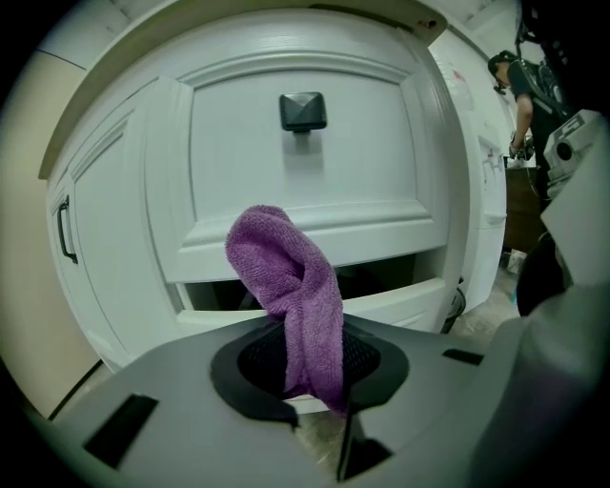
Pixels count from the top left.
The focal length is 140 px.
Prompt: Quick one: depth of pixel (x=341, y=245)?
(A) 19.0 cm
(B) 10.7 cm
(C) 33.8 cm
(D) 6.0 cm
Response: B

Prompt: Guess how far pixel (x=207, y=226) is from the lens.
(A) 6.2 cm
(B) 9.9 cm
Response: B

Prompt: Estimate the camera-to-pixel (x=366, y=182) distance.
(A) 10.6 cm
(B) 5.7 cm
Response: A

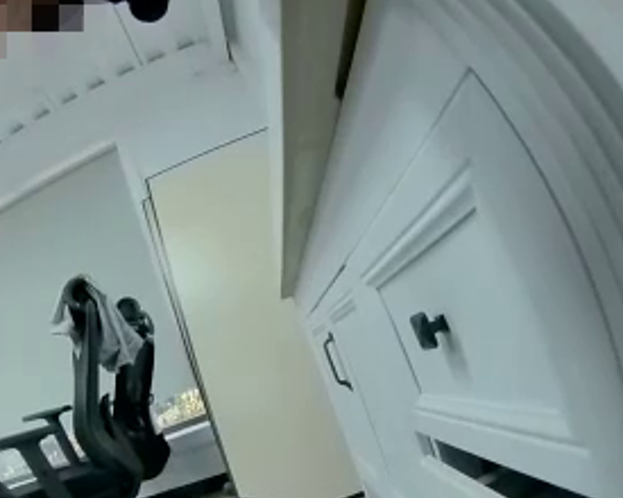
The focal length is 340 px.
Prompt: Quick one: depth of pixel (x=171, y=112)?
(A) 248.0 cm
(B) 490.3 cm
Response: A

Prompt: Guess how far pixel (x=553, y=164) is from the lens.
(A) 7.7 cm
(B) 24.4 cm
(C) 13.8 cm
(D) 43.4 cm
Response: C

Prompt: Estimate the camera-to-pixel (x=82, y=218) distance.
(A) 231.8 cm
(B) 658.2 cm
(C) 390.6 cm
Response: A

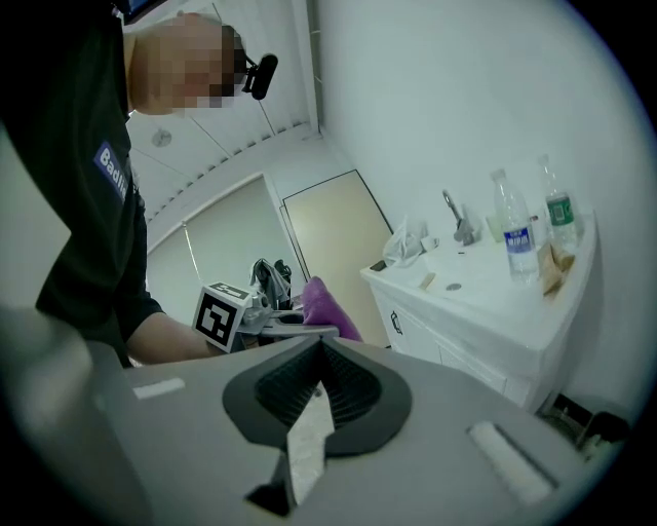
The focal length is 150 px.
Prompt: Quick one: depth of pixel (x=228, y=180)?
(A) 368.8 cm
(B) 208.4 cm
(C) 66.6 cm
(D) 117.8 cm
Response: B

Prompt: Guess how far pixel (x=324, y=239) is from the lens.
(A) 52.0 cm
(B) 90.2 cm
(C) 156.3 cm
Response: C

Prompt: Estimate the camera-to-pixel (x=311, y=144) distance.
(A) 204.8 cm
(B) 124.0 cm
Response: A

